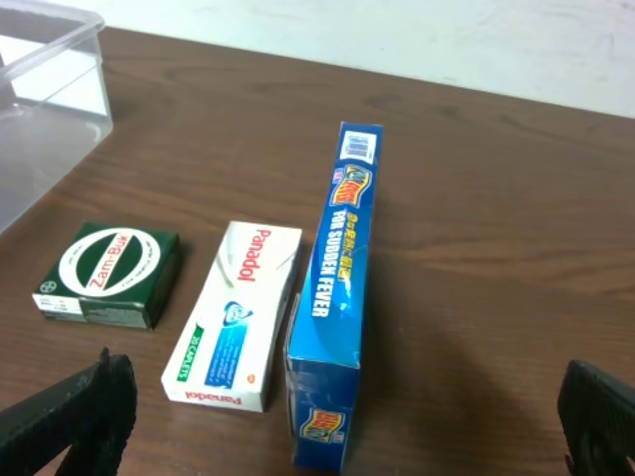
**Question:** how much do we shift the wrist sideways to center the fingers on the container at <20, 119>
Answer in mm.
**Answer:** 223 mm left

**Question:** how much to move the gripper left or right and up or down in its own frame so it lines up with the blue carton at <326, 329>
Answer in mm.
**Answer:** 8 mm left; 24 mm down

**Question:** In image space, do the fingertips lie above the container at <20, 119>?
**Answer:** no

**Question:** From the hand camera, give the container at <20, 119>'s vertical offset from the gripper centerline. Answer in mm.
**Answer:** 23 mm up

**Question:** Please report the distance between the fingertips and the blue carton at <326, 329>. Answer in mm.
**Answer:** 60 mm

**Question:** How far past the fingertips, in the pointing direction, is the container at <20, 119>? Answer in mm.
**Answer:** 221 mm

